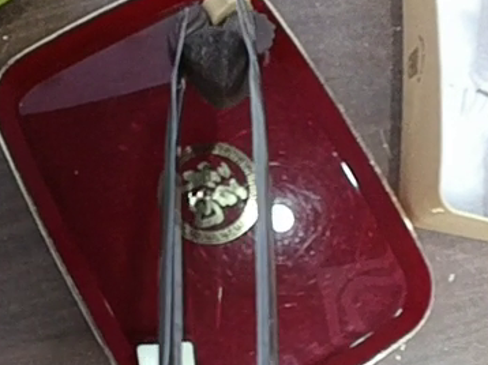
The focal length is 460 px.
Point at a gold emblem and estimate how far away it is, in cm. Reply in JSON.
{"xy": [220, 192], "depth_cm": 24.3}
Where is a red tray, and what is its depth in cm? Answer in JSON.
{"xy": [81, 101], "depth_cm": 24.5}
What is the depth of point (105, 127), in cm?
24.4
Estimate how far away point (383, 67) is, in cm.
25.7
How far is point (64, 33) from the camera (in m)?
0.231
